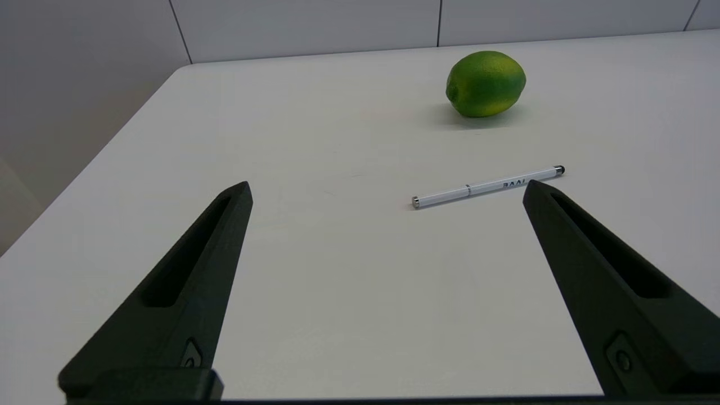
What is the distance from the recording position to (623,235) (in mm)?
260

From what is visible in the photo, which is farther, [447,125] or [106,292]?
[447,125]

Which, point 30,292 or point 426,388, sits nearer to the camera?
point 426,388

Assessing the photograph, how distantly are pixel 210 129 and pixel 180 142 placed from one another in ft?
0.117

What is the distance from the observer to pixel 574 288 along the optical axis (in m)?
0.092

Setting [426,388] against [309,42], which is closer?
[426,388]

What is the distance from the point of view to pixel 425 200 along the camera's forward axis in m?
0.293

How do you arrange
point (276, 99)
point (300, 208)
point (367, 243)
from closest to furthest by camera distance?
point (367, 243) < point (300, 208) < point (276, 99)

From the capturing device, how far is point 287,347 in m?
0.209

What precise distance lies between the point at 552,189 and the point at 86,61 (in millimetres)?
723

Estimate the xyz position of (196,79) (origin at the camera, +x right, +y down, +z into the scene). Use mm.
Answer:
(-252, -191, 538)

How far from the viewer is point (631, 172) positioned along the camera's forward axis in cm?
31.6

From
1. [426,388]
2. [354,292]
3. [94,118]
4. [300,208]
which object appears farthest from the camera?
[94,118]

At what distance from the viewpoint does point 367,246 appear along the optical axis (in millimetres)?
266

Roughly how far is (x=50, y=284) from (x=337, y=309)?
0.678 feet

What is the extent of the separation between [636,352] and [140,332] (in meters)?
0.095

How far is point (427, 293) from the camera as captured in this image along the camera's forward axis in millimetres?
232

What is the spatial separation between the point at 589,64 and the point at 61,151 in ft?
2.979

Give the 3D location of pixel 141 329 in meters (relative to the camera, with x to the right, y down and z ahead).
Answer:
(-0.042, 0.023, 0.067)

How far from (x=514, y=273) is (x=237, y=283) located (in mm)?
187

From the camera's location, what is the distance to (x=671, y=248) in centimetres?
24.9

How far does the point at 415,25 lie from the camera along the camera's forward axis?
56.5cm

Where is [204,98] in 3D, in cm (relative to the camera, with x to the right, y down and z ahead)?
(-21.5, -14.6, 48.3)
